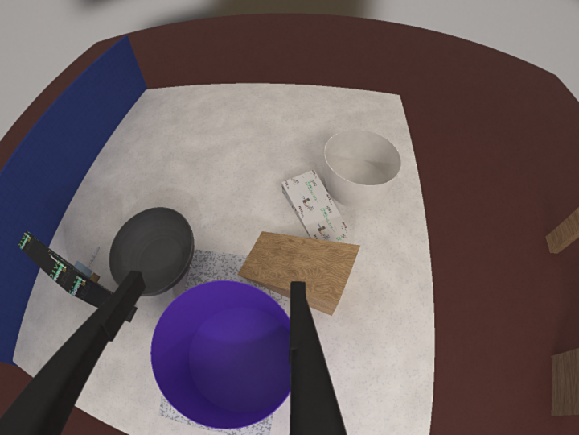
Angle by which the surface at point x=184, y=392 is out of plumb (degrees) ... 2
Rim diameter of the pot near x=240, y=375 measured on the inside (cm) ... 20.1
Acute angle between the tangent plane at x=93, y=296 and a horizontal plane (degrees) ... 90
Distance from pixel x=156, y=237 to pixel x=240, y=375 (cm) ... 33.6
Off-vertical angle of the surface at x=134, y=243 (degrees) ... 49
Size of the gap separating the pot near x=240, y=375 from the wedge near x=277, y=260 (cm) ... 4.0
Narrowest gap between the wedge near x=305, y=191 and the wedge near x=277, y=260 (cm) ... 0.5
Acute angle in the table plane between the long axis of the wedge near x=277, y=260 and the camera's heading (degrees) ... 62
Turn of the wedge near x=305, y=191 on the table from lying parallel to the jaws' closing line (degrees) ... 62
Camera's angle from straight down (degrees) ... 32
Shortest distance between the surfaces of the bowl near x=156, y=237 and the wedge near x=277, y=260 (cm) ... 9.1
